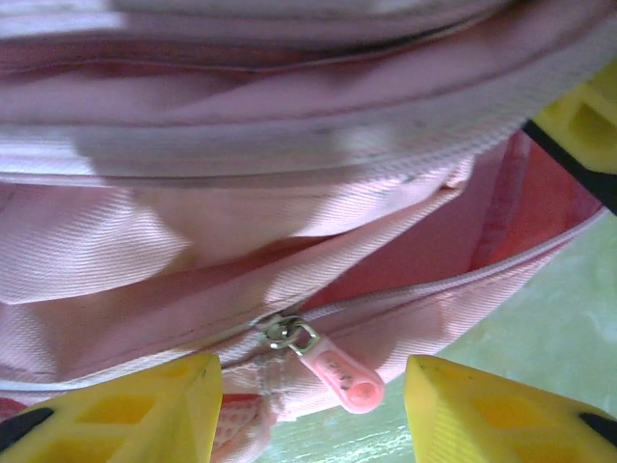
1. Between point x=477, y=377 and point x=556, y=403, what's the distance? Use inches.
0.5 in
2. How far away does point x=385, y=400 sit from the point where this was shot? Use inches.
7.7 in
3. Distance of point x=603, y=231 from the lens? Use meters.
0.209 m
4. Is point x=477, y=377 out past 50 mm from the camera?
yes
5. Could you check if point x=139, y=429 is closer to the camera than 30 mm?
no
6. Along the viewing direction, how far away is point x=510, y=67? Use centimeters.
6.9 cm
